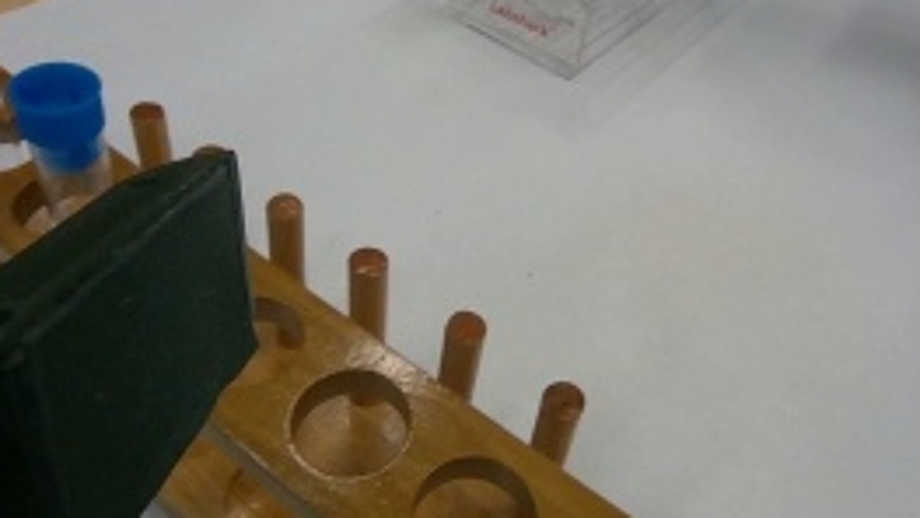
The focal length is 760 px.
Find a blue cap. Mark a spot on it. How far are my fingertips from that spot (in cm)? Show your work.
Where the fingertips would meet: pixel (606, 206), depth ≈ 11.4 cm
Blue cap: pixel (54, 89), depth ≈ 15.5 cm
Ahead = object depth − fingertip depth = 15.5 − 11.4 = 4.1 cm
Right of the fingertips ≈ -11.0 cm
Down from the fingertips ≈ -2.1 cm
Total distance = √(ahead² + right² + down²) = √(4.1² + (-11.0)² + (-2.1)²) = 11.9 cm
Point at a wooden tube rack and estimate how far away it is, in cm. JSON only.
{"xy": [411, 505], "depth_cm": 13.7}
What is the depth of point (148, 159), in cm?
22.5
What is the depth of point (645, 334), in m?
0.280
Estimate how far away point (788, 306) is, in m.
0.299
